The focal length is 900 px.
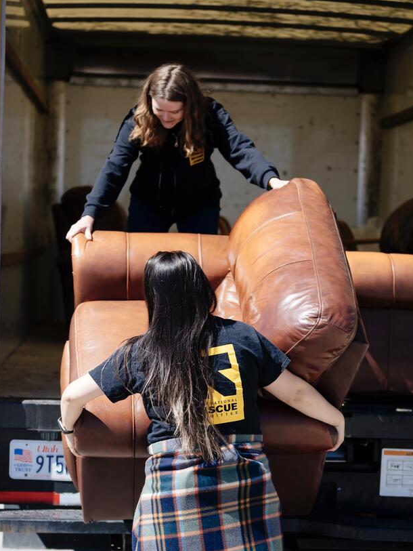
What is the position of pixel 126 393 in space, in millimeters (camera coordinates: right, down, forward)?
(-218, 323, 2476)

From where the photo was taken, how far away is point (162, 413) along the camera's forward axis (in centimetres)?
242

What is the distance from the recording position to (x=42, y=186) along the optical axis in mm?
7087

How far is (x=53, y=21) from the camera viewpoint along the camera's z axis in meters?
6.74

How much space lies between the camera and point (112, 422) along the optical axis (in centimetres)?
263

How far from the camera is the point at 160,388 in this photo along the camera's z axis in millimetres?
2377

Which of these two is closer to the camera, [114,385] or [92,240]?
[114,385]

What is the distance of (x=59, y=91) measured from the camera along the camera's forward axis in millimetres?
7397

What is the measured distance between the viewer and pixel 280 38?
7.16m

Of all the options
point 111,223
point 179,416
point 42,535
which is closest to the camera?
point 179,416

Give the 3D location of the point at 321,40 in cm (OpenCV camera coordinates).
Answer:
(93, -188, 715)

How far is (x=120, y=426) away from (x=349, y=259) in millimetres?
1160

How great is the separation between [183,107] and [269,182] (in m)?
0.52

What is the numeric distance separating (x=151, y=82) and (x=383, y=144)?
4.18 m

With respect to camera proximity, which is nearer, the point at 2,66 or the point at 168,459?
the point at 168,459

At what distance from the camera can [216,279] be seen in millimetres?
3460

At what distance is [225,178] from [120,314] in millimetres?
4617

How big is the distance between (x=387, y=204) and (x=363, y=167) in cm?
48

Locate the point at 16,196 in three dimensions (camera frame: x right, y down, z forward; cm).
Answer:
(-114, -47, 538)

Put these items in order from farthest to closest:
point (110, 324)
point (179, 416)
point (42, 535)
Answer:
point (42, 535)
point (110, 324)
point (179, 416)

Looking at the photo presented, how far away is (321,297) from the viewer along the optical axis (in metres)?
2.61

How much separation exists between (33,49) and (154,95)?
8.41 feet
